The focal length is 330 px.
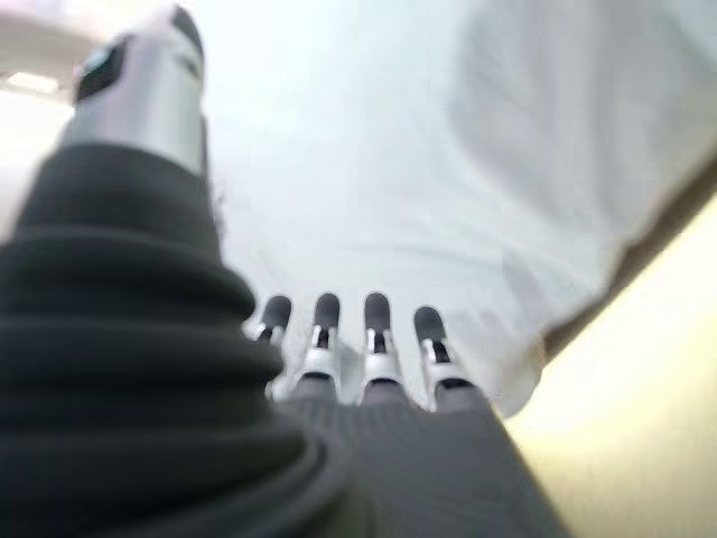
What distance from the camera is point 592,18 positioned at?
20.2cm
